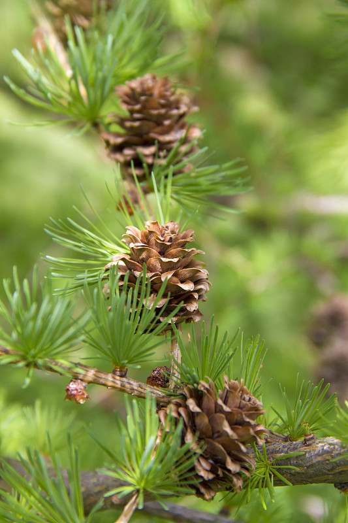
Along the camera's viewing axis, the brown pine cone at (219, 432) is 0.16m out.
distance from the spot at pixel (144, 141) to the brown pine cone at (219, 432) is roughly 0.10m
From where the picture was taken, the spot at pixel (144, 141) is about 0.21m away.
